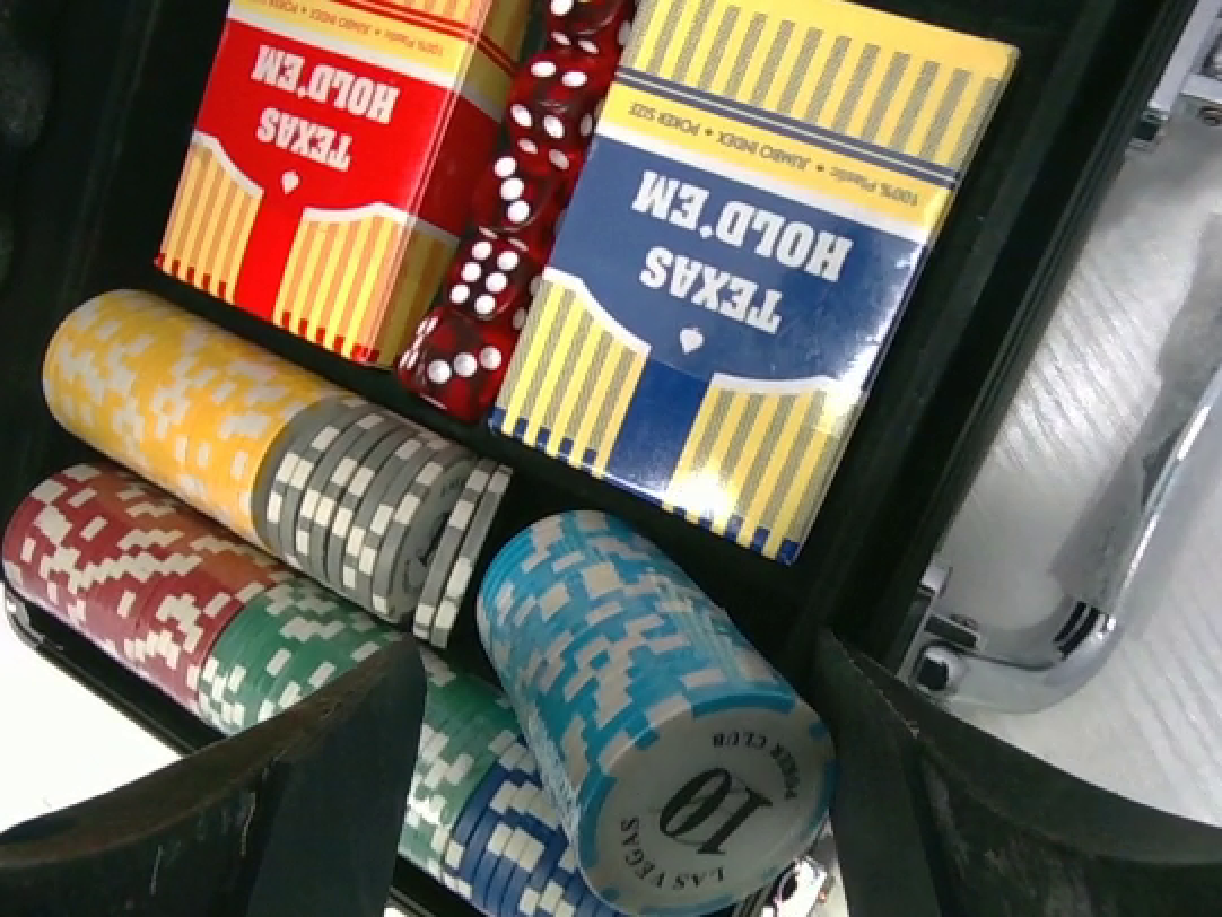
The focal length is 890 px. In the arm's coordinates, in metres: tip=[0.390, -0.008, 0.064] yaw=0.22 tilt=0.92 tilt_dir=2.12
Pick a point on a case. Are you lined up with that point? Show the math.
Case: at (62, 102)
Spot straight below the gripper: (615, 664)
Gap right in the picture: about -0.134 m
Gap up in the picture: about 0.120 m
Picture right, in the arm's axes = (cos(yaw), sin(yaw)) = (cos(0.22), sin(0.22)) = (0.976, 0.218)
Picture up, in the arm's axes = (-sin(yaw), cos(yaw)) = (-0.218, 0.976)
Move = gap right * picture right + gap up * picture up = -0.134 * (0.976, 0.218) + 0.120 * (-0.218, 0.976) = (-0.157, 0.088) m
Target = tip + move = (0.390, -0.008) + (-0.157, 0.088) = (0.233, 0.080) m
Length of the move = sqrt((-0.157)^2 + 0.088^2) = 0.180 m
Lined up (within 0.02 m)? 0.180 >= 0.02, so no
